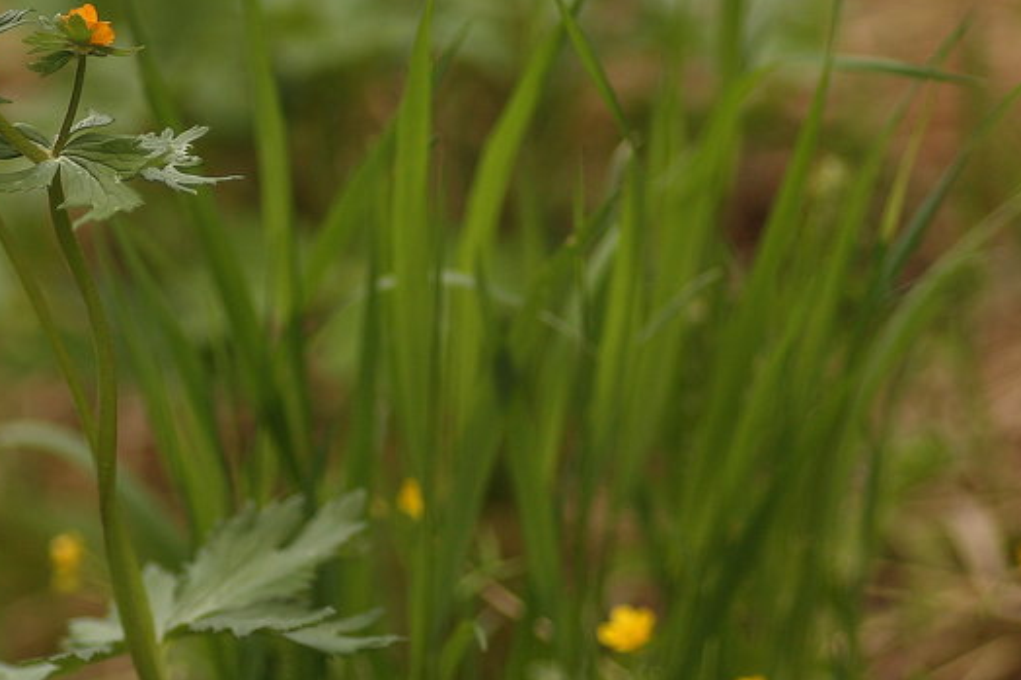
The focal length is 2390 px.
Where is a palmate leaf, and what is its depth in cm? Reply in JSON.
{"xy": [203, 604], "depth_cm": 59.4}
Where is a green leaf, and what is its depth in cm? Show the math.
Pixel: (262, 567)
Edge pixels: (160, 628), (365, 503)
Apparent span = √((365 - 160)² + (628 - 503)²) = 240 px
True span ≈ 6.1 cm
Depth = focal length · true span / apparent span = 2390 · 6.1 / 240 = 60.7 cm
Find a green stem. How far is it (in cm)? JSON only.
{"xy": [2, 244], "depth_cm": 54.8}
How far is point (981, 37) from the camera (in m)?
1.01
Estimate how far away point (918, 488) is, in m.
0.82
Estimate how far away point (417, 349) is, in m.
0.64
